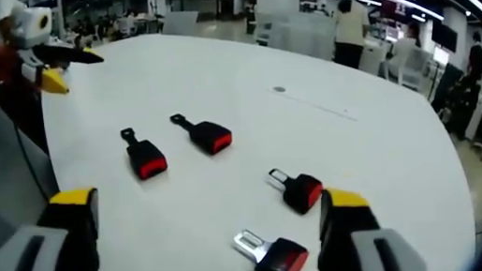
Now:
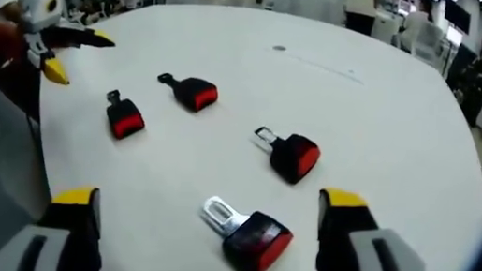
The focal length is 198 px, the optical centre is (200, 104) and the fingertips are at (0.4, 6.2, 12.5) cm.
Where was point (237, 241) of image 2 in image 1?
[267, 263]
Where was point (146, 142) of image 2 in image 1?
[170, 182]
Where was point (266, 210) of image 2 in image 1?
[287, 236]
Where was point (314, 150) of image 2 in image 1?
[319, 186]
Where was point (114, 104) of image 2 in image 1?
[133, 144]
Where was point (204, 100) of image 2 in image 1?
[221, 144]
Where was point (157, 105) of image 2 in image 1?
[175, 147]
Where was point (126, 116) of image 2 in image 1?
[151, 159]
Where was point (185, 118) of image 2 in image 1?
[204, 161]
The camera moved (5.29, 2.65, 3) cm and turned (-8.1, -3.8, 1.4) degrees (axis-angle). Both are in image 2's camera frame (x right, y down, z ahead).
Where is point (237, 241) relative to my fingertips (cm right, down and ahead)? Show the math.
Match in image 1: (267, 263)
Lens distortion: too large to triangulate
Depth by eye ≈ 12.8 cm
Right of the camera ≈ 2.9 cm
Down from the camera ≈ 10.9 cm
Offset = (right, down, depth) - fingertips = (2.9, 10.9, 12.8) - (0.4, 6.2, 12.5) = (2.5, 4.7, 0.3) cm
If I closed now, would that point be between the fingertips? no
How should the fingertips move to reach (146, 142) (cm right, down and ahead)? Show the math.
Match in image 1: (170, 182)
Lens distortion: small
Without the rotation = (170, 182) rotated by (8.1, 3.8, -1.4) degrees = (186, 151)
Shift in x = 186 - 146 = 40 px
Pixels from centre = 186 - 200 = -14 px
Depth = (focal length · move right - pixels from centre · move ahead) / shift = (198 · 5.29 - (-14) · 3) / 40 = (1047.42 - (-42)) / 40 = 1089.42 / 40 = 27.2 cm
Right of the camera ≈ -7.8 cm
Down from the camera ≈ 5.4 cm
Offset = (right, down, depth) - fingertips = (-7.8, 5.4, 27.2) - (0.4, 6.2, 12.5) = (-8.2, -0.8, 14.7) cm
If I closed now, would that point be between the fingertips? no
